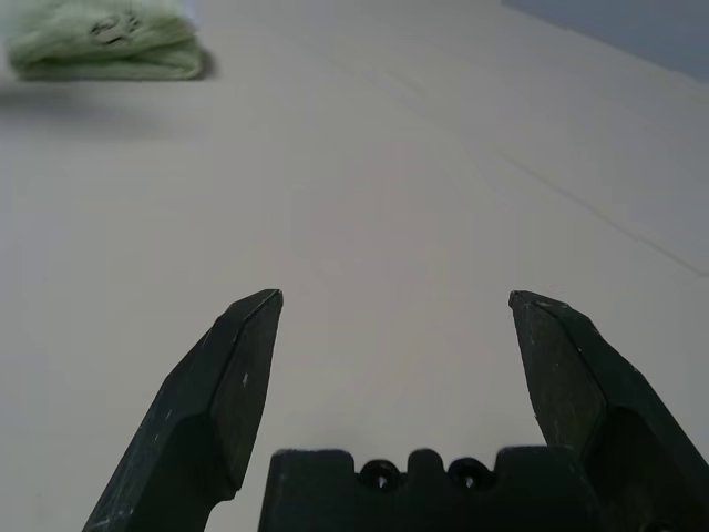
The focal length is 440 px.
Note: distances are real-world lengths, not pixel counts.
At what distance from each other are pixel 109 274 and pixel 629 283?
346 millimetres

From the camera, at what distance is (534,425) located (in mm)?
219

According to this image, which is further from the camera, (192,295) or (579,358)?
(192,295)

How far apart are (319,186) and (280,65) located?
22.4 centimetres

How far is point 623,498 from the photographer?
7.6cm

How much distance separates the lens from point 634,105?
1.972 feet

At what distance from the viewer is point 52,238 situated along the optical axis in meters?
0.247

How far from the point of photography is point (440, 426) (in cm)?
20.9

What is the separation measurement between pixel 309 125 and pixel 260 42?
195 millimetres

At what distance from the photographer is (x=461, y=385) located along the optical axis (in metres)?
0.228

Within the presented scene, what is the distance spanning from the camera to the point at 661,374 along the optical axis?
26.0 centimetres

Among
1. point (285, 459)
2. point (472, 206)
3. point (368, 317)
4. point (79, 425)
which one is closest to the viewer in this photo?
point (285, 459)

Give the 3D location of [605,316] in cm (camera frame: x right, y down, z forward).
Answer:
(17.0, 3.2, 28.6)

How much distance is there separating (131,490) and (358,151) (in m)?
0.341

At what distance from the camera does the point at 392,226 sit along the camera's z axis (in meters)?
0.311

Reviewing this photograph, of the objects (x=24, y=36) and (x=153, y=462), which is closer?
(x=153, y=462)

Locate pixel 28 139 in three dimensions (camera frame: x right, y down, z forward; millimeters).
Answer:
(-230, -92, 308)
